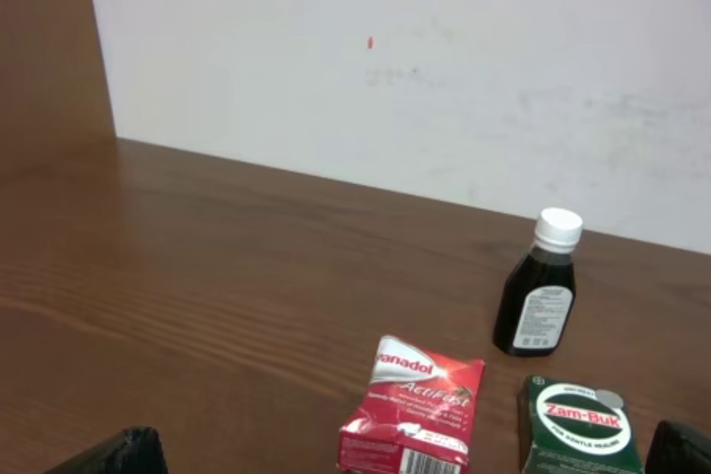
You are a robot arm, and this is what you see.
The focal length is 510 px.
[request] If the image's left-right axis were kept as is, which side of the red Panadol packet seen at (407, 430) would the white cap seen at (559, 223) be on: right or left?
1. left 2. right
[reply] 2
[request] To help a person at the camera spot the red Panadol packet seen at (407, 430), should I tell them it's left or right of the white cap seen at (559, 223)?
1. left 2. right
[reply] 1
[request] If you had to point to where the green Zam-Buk box seen at (576, 441) isn't, would you point right or left of centre?
1. left 2. right
[reply] 1
